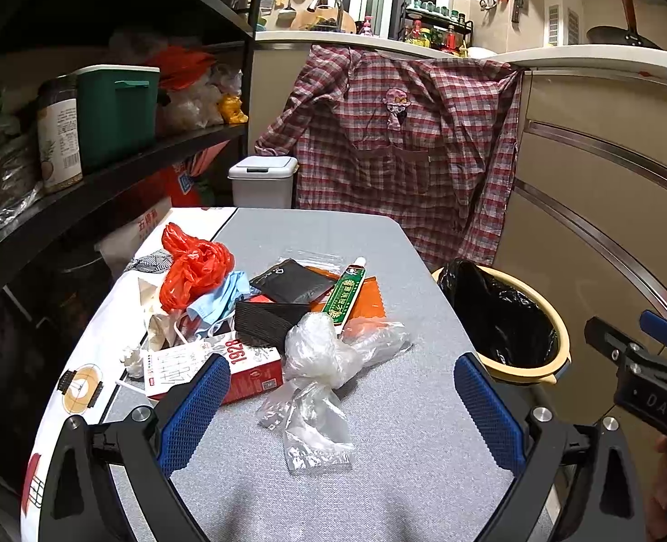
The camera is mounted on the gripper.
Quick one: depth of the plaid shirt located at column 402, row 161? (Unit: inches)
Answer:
34.9 inches
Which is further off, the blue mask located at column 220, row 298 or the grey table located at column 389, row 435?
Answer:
The blue mask
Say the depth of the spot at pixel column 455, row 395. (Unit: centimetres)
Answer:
23.6 centimetres
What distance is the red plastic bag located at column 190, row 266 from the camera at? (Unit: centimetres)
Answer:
27.9 centimetres
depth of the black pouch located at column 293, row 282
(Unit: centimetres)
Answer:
31.1 centimetres
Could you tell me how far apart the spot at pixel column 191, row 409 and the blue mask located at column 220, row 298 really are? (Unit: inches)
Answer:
8.7 inches
